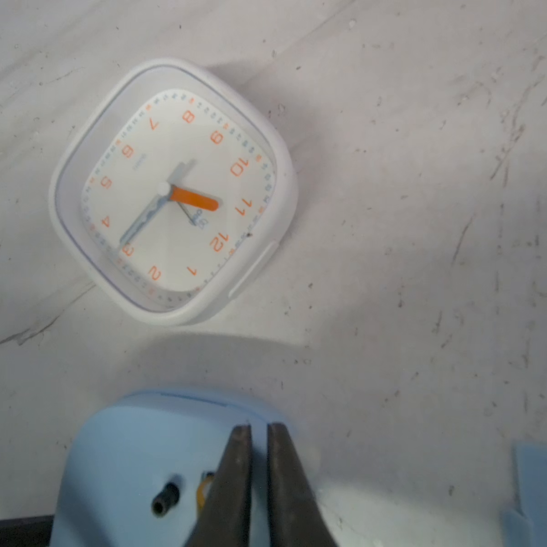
The white clock at (172, 187) has a width of 9.3 centimetres.
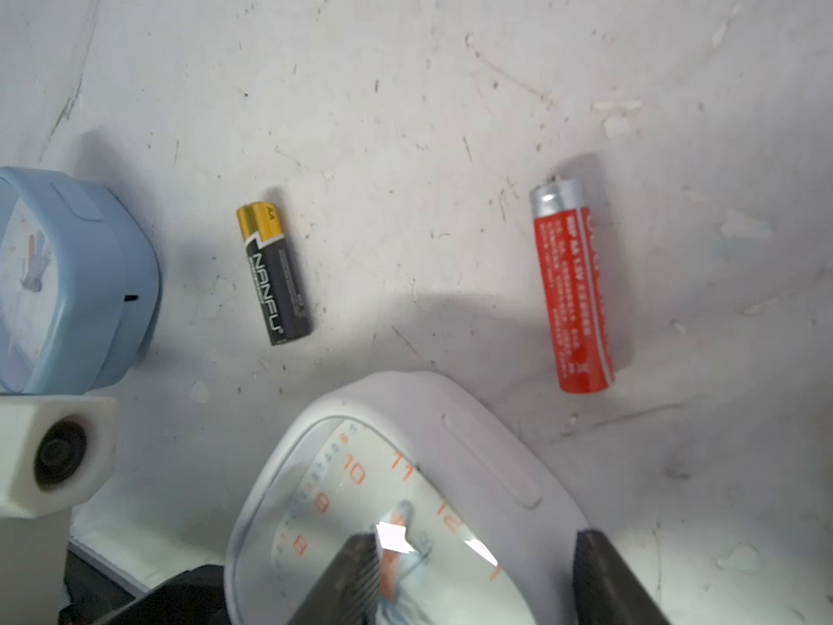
The red cylindrical battery at (560, 211) has a width of 1.3 centimetres.
